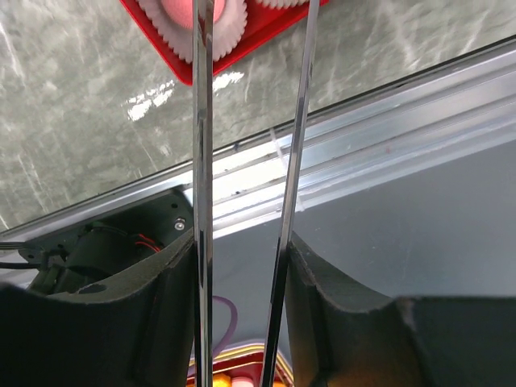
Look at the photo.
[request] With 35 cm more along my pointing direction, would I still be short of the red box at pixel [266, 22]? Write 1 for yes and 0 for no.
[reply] 0
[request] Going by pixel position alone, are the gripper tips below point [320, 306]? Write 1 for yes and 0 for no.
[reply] 0.
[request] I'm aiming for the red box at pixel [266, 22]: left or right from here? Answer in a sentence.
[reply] The red box at pixel [266, 22] lies to the gripper's right.
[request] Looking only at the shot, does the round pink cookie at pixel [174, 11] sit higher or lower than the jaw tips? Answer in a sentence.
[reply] The round pink cookie at pixel [174, 11] is higher in the shot.
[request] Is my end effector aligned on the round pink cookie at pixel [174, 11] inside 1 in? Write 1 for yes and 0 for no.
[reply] 0
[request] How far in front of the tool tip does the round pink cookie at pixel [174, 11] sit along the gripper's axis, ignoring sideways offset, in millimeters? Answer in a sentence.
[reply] In the pointing direction, the distance still to close between the jaws and the round pink cookie at pixel [174, 11] is 158 mm.
